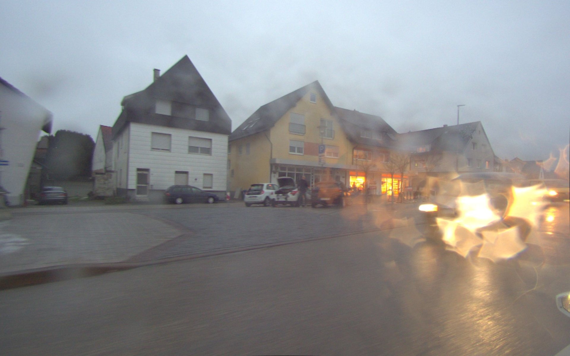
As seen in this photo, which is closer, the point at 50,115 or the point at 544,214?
the point at 544,214

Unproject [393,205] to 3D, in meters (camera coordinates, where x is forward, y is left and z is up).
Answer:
(15.52, -5.67, -1.29)

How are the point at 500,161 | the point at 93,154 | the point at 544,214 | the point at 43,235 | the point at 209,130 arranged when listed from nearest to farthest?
1. the point at 43,235
2. the point at 544,214
3. the point at 209,130
4. the point at 93,154
5. the point at 500,161

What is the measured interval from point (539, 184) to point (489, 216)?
824 inches

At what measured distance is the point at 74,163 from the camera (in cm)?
4466

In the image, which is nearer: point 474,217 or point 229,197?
point 474,217

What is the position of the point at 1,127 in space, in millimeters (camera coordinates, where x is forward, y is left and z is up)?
(18673, 18243, 3220)

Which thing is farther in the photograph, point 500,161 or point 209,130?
point 500,161

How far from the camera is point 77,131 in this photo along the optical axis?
4521 centimetres

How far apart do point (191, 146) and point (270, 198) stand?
13.8 meters

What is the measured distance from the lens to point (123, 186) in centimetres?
2609

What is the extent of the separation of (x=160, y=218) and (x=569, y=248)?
10.4 meters

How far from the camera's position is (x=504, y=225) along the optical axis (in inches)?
311

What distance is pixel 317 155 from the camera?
69.2 feet

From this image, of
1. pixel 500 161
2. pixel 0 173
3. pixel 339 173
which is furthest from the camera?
pixel 500 161

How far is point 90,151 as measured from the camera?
4606cm

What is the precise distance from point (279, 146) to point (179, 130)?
9.89 meters

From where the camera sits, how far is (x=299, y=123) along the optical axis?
31967 mm

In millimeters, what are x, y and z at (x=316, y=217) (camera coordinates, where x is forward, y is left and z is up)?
(10011, -999, -1217)

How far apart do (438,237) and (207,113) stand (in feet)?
80.3

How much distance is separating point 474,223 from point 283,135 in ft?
80.1

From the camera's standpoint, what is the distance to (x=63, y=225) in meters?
7.00

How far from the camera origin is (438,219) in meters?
8.13
